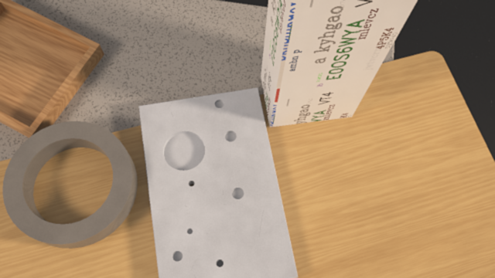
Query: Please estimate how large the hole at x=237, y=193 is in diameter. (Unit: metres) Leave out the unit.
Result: 0.01
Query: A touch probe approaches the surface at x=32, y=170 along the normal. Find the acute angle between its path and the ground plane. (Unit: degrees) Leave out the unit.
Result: 0
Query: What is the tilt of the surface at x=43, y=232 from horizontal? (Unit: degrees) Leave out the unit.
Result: 0
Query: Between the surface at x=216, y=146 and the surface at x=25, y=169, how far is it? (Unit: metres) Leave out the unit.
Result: 0.17
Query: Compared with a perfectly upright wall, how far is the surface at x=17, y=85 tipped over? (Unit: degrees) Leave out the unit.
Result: 90
